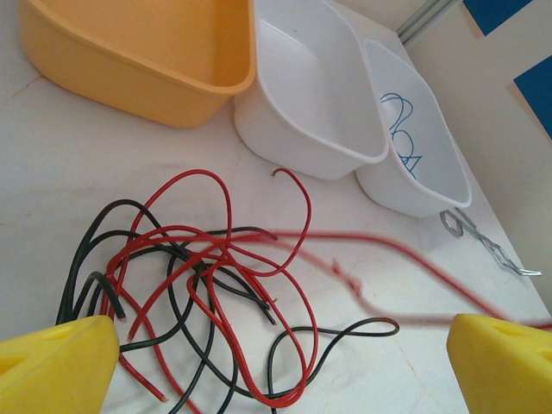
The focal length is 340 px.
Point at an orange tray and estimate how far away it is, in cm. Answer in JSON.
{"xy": [129, 69], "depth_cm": 21.1}
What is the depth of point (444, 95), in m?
0.758
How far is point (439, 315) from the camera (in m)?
0.390
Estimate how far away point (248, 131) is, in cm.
30.3
